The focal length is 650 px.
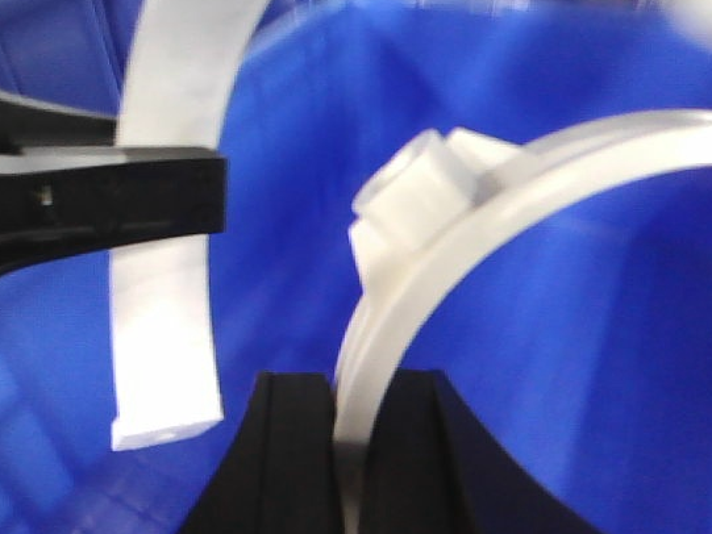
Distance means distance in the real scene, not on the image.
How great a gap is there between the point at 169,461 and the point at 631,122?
28.9 cm

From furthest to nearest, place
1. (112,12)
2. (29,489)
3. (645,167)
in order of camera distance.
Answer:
(112,12)
(29,489)
(645,167)

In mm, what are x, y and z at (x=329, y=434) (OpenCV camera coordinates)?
(-4, 24, 95)

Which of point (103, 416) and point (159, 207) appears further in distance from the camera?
point (103, 416)

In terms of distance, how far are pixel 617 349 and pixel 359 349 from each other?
0.327m

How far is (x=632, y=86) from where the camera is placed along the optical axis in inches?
16.32

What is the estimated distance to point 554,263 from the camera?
1.458 feet

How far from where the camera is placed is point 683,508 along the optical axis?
12.32 inches

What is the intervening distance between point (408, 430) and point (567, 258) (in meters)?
0.376

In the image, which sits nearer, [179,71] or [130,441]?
[179,71]

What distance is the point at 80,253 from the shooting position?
0.141 m

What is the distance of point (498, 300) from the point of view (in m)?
0.423

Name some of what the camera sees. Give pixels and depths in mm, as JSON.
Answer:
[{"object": "white arc strip", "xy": [586, 158], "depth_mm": 96}]

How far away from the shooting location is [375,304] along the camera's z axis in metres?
0.104

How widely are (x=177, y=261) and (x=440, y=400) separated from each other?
82 mm

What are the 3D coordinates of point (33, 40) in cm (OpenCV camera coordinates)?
(-24.9, -17.6, 49.7)

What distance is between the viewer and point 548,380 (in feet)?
1.228

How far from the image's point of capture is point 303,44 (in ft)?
1.324
